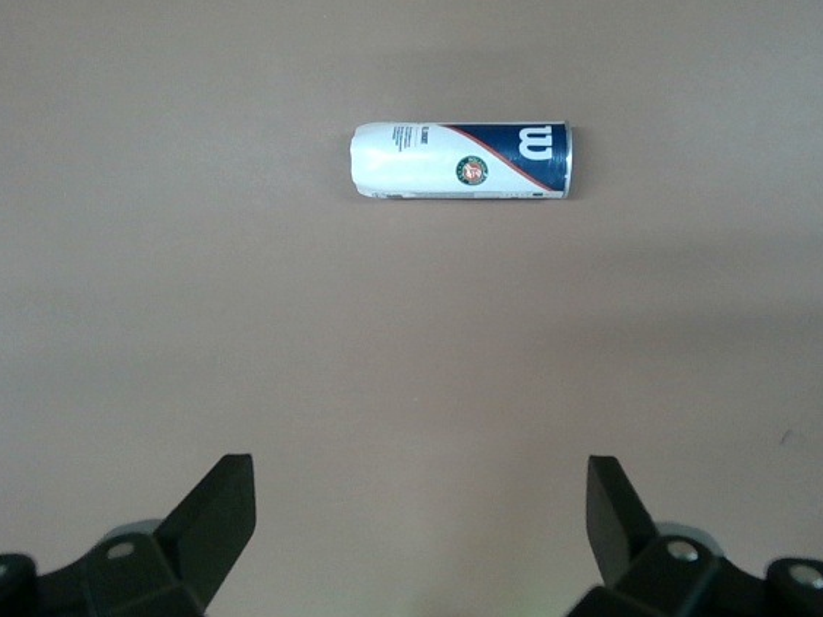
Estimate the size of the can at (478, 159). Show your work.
True span ≈ 20.6 cm
Endpoints: (352, 159), (571, 159)
Span in the image = 571 - 352 = 219 px
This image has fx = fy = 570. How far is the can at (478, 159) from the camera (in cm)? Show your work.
Distance from the camera = focal length * true span / span in the image = 570 * 20.6 / 219 = 53.6 cm
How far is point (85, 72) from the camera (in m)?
0.61
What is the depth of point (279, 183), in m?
0.62
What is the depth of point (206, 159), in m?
0.62
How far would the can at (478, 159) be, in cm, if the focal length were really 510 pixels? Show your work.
Distance from the camera = focal length * true span / span in the image = 510 * 20.6 / 219 = 48.0 cm
